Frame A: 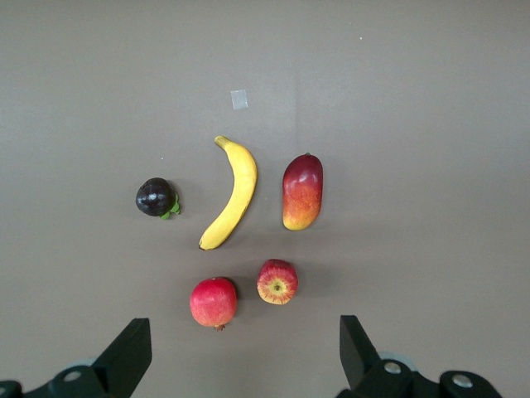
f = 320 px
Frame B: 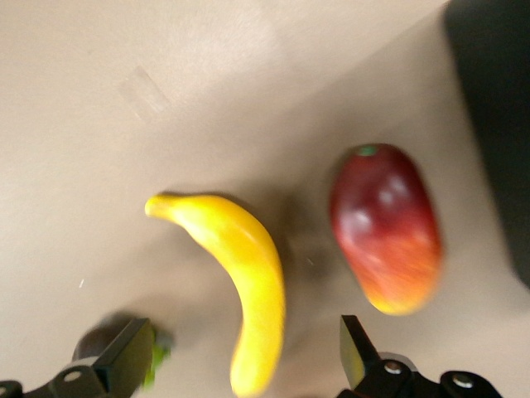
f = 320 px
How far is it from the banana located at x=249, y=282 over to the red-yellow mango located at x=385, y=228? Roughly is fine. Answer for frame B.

10 centimeters.

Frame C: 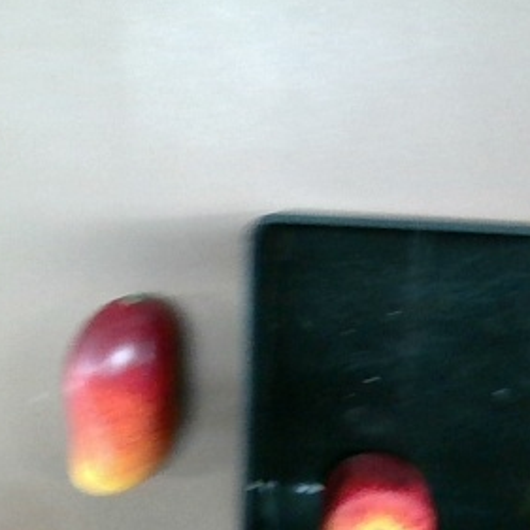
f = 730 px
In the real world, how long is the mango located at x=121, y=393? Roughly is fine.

11 centimeters.

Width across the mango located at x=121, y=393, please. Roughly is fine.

7 centimeters.

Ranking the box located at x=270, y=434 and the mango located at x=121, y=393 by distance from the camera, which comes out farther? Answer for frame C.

The box.

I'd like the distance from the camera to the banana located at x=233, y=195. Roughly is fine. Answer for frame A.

51 centimeters.

